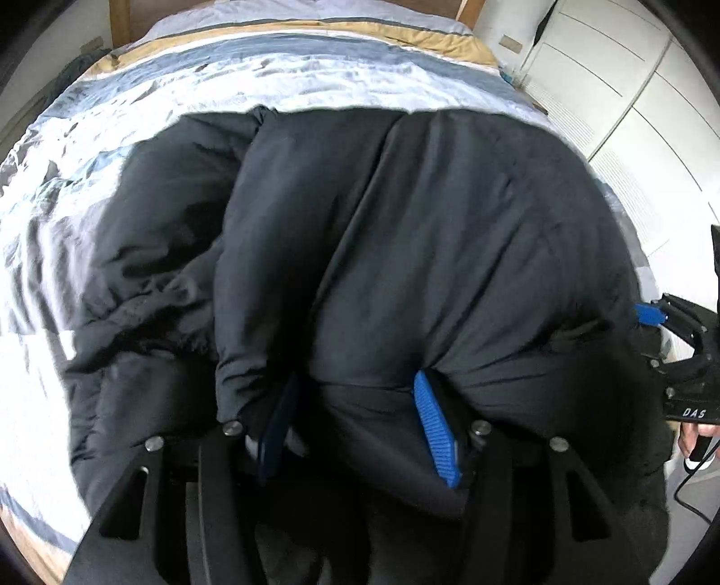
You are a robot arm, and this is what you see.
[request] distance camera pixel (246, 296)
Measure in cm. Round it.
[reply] 10 cm
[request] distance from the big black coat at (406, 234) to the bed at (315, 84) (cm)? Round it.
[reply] 43 cm
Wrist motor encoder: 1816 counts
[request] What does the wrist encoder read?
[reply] The wrist motor encoder reads 1816 counts.
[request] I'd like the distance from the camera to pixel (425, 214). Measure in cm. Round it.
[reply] 10 cm
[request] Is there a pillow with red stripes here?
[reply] No, I don't see a red-striped pillow.
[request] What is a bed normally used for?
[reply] Sleeping and resting.
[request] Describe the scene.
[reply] A puffy black item, which looks like a padded garment, is being held by grippers with blue pads. Behind it is a bed with striped bedding in white, blue-grey and yellow. White panelled doors stand on the right, and part of another gripper and a hand are visible at the right edge.
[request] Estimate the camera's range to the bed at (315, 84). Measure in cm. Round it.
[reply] 35 cm
